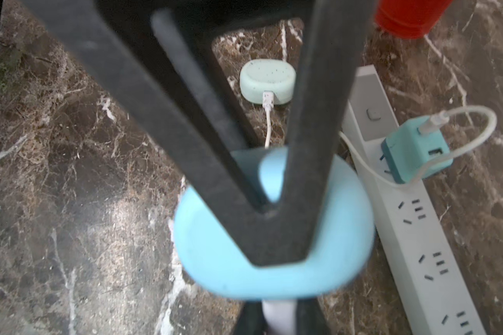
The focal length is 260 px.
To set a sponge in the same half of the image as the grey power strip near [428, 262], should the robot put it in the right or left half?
right
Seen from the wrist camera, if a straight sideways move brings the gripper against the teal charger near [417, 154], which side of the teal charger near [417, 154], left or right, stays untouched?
right
